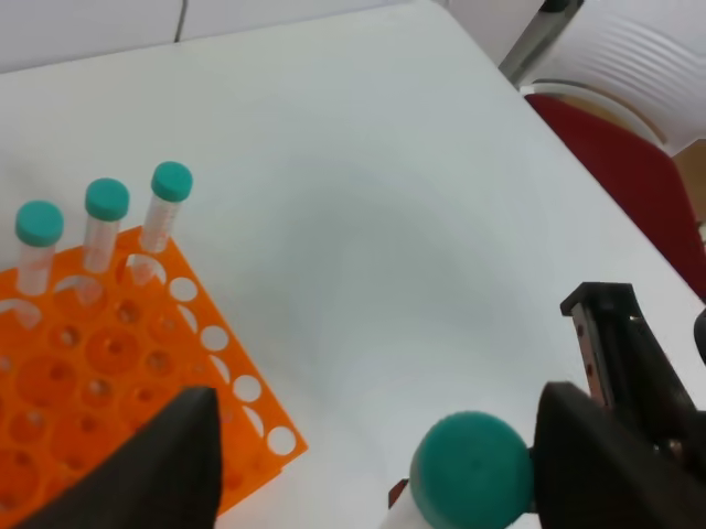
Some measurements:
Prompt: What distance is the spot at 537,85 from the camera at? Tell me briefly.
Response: 136.5 cm or so.

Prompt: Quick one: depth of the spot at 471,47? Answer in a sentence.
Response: Its depth is about 78.3 cm.

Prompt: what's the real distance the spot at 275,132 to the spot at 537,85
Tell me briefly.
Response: Around 94.4 cm.

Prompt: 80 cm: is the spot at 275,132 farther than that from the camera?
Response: no

